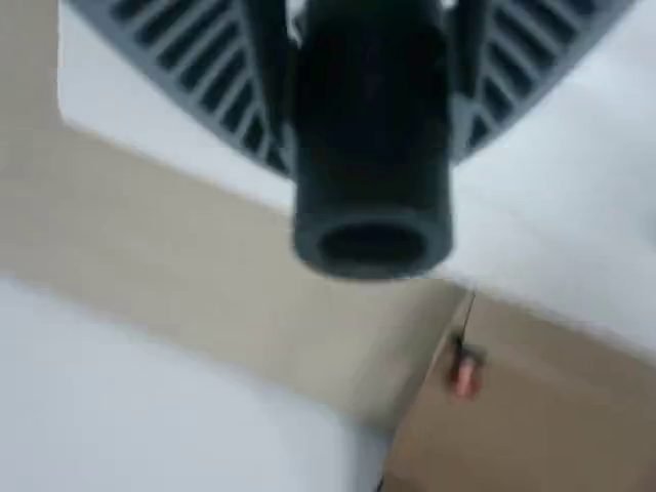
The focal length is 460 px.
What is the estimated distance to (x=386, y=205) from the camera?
7.5 cm

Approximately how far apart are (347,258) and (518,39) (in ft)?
0.149

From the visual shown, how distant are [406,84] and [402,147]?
0.012 metres

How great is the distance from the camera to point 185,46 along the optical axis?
7.0 cm

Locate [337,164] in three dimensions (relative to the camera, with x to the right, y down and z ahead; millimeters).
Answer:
(3, -12, 78)

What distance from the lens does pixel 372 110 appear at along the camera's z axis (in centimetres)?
7.8

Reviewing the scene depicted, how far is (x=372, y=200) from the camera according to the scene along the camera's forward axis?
75 millimetres

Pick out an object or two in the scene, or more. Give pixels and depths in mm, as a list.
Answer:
- black sleeve (371, 153): 77 mm

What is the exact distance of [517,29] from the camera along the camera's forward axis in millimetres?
70

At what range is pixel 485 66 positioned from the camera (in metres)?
0.075

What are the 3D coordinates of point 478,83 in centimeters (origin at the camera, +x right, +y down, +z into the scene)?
(2.6, -2.6, 7.8)

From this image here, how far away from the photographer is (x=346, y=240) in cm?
8.8

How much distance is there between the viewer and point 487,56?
74mm
